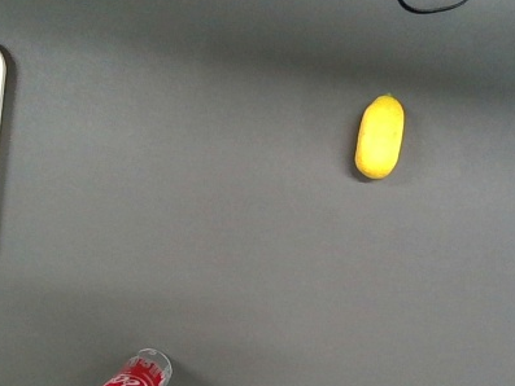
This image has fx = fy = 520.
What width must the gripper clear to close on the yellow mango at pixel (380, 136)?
approximately 4.1 centimetres

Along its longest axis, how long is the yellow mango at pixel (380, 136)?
approximately 8.3 centimetres

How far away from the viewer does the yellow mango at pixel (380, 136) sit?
approximately 50.4 centimetres

